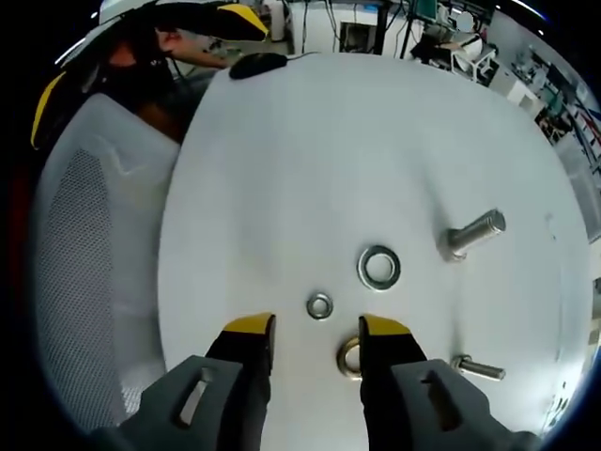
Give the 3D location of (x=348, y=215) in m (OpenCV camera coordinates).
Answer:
(0.033, -0.012, 0.163)

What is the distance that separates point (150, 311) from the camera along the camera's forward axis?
138 mm

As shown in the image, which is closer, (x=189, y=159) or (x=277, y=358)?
(x=277, y=358)

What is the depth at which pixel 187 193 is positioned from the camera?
0.181m

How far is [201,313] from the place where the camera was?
138 mm

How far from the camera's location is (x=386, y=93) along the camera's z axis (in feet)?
0.768

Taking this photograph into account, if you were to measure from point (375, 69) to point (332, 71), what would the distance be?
0.300 ft

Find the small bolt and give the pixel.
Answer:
(480, 369)

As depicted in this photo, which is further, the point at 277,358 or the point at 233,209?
the point at 233,209

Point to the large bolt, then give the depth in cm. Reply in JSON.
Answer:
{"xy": [472, 233], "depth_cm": 10.9}

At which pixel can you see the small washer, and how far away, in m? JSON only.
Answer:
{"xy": [319, 304], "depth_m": 0.139}

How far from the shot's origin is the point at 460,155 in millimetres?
188

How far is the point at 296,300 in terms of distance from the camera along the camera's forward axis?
140 mm

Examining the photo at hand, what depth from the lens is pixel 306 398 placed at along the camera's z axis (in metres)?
0.111

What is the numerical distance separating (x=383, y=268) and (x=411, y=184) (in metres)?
0.089

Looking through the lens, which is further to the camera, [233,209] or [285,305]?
[233,209]

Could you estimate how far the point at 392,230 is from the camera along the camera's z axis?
15.6 cm

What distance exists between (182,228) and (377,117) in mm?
253

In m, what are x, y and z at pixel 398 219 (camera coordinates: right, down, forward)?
(0.077, -0.009, 0.160)

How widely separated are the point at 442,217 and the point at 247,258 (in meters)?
0.180
